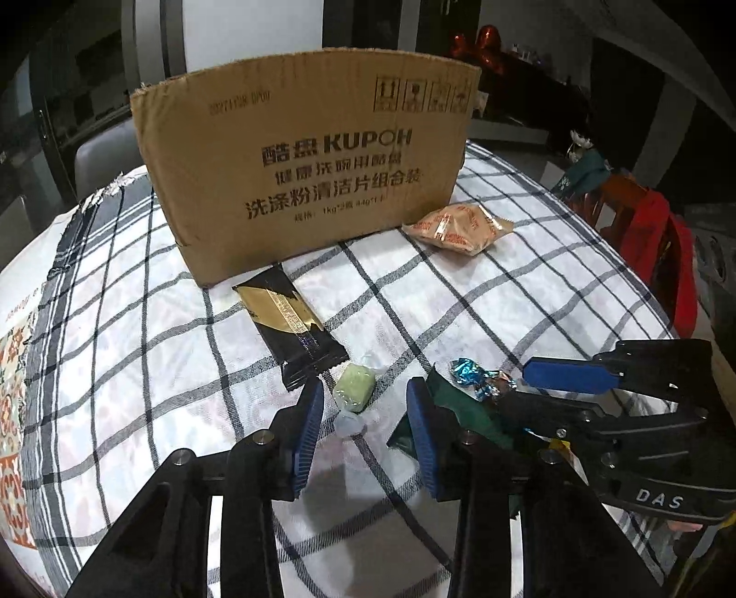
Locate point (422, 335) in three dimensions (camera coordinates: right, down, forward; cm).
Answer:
(3.7, 1.5, 18.1)

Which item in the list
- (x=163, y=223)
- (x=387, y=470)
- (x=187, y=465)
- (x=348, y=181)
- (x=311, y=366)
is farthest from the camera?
(x=163, y=223)

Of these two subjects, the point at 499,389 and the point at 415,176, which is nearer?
the point at 499,389

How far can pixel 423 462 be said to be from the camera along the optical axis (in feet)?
0.269

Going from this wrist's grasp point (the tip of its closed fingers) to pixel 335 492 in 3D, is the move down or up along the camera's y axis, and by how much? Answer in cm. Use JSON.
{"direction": "down", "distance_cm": 5.6}

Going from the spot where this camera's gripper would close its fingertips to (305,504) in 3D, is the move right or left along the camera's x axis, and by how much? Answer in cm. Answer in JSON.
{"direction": "left", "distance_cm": 3.0}

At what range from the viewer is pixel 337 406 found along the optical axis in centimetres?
15.0

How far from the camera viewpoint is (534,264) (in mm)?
235

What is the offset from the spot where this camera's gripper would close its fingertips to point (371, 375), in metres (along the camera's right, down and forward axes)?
(0.004, 0.000, 0.024)

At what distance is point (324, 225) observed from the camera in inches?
7.99

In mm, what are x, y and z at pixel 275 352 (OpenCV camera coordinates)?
(-52, 23, 157)

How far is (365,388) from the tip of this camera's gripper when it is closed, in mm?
19

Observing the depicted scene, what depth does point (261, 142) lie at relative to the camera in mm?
130

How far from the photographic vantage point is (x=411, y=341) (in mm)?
179

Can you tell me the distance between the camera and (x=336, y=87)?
0.121 metres

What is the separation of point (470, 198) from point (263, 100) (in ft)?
0.839

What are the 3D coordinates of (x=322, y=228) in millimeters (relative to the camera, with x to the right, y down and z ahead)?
(-32, -63, 205)

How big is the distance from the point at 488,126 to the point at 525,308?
8.920 feet

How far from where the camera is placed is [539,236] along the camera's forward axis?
0.866 feet

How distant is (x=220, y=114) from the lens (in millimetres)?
105

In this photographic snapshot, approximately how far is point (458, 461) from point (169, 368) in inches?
6.97

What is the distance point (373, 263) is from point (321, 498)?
16.7 cm

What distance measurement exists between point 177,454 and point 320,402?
0.214 feet

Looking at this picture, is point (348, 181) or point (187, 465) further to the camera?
point (348, 181)

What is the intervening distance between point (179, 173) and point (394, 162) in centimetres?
14.4

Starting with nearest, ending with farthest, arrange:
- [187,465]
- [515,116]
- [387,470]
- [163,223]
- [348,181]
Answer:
1. [187,465]
2. [387,470]
3. [348,181]
4. [163,223]
5. [515,116]

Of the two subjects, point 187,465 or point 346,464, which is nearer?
point 187,465
